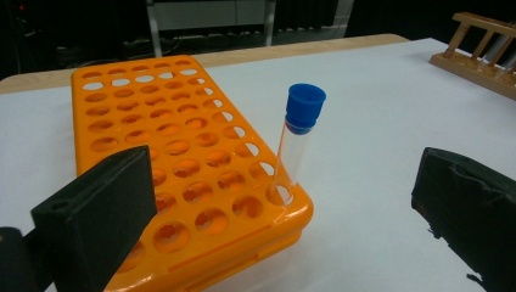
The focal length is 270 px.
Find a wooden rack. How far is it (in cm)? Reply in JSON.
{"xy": [495, 77], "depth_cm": 42.4}
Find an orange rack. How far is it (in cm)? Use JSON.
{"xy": [151, 101], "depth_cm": 23.9}
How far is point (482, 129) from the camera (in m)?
0.33
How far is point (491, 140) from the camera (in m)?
0.31
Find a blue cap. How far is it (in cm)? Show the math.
Position in the image: (307, 95)
Opposite edges: (302, 126), (308, 84)
Size in the image = √((308 - 302)² + (126 - 84)²) = 42 px
Physical size ≈ 1.9 cm
Distance = focal length × physical size / size in the image = 270 × 1.9 / 42 = 12.2 cm
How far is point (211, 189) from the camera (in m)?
0.17
